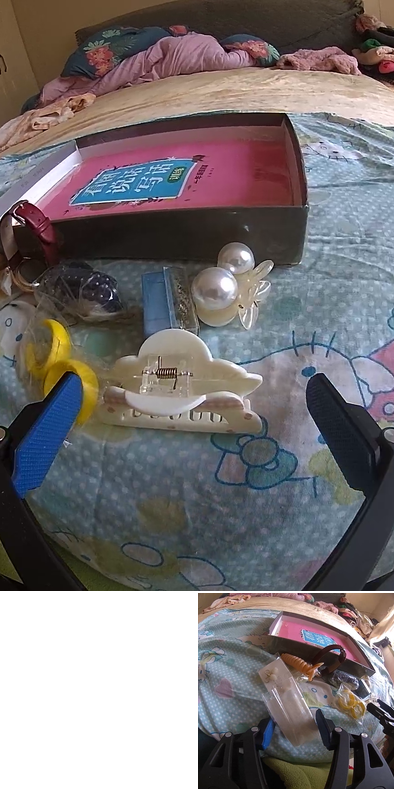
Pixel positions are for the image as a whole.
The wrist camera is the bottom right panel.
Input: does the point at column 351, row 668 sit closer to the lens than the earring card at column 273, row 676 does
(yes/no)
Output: No.
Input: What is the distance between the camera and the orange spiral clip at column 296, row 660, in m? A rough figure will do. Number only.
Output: 0.14
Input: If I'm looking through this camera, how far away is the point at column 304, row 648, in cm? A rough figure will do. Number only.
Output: 15
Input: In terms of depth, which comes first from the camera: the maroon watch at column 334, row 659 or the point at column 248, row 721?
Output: point at column 248, row 721
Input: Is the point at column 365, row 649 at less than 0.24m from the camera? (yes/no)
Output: No.
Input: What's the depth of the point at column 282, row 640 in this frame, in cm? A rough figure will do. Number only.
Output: 14
